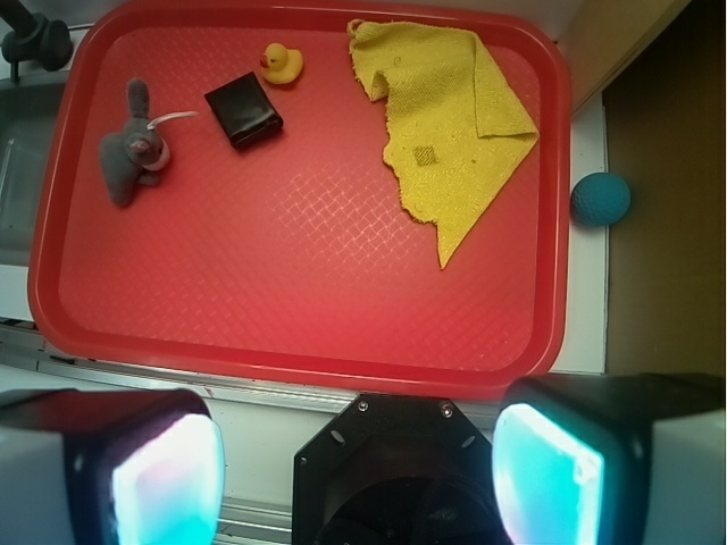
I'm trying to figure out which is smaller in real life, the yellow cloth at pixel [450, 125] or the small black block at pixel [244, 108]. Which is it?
the small black block
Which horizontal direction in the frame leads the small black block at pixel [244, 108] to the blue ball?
right
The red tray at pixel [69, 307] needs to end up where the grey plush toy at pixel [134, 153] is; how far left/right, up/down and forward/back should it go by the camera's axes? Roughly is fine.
80 millimetres to the right, 112 millimetres up, 41 millimetres back
